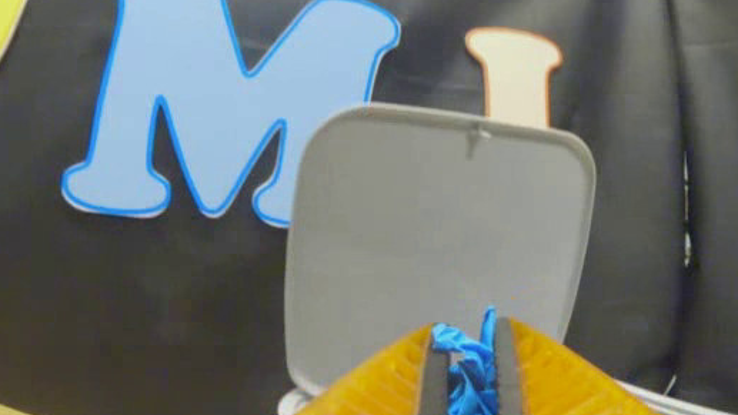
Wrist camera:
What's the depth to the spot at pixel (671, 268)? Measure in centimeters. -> 73.8 cm
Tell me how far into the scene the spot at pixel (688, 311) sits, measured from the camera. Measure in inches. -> 28.1 in
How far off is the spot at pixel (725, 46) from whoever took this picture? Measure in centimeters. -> 61.5 cm
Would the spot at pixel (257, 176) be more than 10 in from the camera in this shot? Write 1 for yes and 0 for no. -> 1
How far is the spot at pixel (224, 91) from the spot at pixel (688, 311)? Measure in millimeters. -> 894 mm
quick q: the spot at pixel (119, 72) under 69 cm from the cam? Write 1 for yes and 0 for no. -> 1
